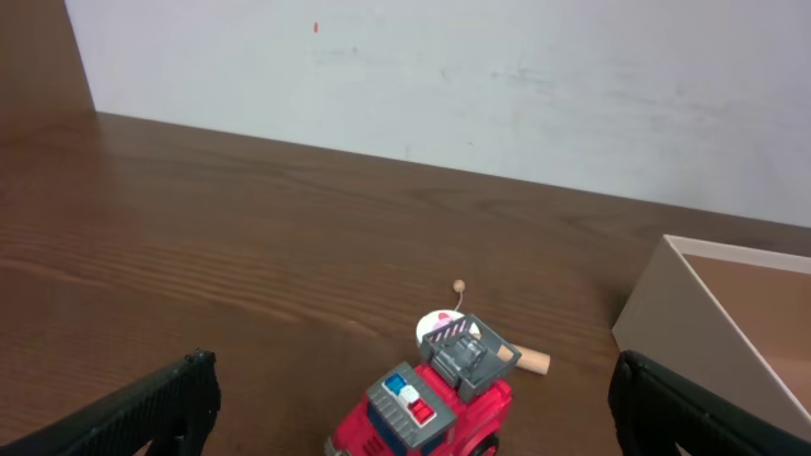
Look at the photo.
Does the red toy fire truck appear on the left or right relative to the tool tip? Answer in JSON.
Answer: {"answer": "right"}
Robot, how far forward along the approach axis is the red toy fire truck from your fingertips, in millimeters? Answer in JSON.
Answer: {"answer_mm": 67}
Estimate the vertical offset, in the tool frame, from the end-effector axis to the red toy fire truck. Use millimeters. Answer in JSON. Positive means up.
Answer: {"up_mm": -92}
